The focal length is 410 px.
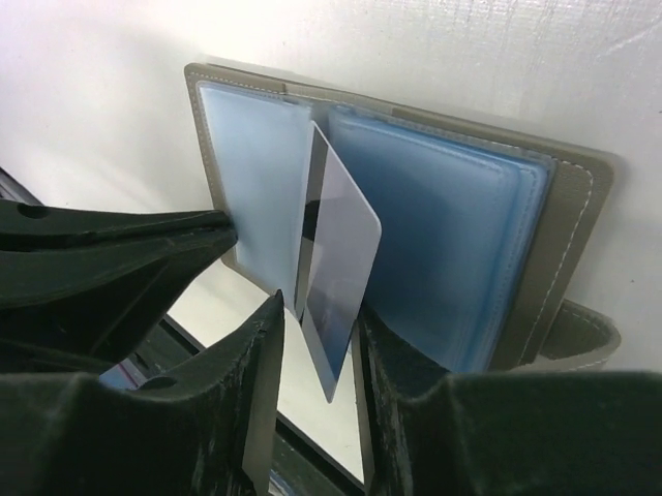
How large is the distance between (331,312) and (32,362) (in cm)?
10.6

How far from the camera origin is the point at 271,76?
15.0cm

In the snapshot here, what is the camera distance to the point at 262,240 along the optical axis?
0.188 metres

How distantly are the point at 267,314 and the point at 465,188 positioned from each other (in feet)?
0.217

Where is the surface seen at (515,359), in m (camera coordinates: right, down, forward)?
(0.055, 0.033, 0.122)

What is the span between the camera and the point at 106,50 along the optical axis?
0.733 feet

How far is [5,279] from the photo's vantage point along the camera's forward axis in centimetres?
11.9

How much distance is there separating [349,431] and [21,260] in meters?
0.170

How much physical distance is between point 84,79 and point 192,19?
13.8 centimetres

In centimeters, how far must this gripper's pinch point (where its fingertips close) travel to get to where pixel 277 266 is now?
4.5

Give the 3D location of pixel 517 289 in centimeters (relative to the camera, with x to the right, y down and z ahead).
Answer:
(5.1, 1.1, 11.3)

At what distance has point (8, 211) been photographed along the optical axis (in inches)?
5.34

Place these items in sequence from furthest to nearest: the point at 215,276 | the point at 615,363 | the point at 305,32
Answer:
the point at 215,276
the point at 305,32
the point at 615,363

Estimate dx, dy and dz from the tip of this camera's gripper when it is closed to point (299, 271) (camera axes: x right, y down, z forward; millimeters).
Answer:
(-8, -11, 20)

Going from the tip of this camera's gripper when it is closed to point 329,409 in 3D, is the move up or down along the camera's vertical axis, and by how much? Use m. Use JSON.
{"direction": "down", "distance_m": 0.068}

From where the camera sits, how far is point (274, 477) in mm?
323

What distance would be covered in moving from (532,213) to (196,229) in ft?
0.458

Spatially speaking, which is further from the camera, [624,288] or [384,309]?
[384,309]

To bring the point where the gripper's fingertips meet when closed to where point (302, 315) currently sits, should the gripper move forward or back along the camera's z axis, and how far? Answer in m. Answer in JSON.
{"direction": "forward", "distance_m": 0.024}

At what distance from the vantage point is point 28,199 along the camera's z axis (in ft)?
1.660

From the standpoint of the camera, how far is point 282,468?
30.2 centimetres

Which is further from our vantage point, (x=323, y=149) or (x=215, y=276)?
(x=215, y=276)

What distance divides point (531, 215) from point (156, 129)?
0.198 m

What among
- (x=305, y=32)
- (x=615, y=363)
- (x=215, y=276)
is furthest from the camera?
(x=215, y=276)

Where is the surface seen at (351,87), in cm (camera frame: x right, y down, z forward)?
(0.6, -5.2, 12.9)

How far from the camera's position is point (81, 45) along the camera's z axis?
0.242 meters

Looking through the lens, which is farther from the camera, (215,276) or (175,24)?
(215,276)
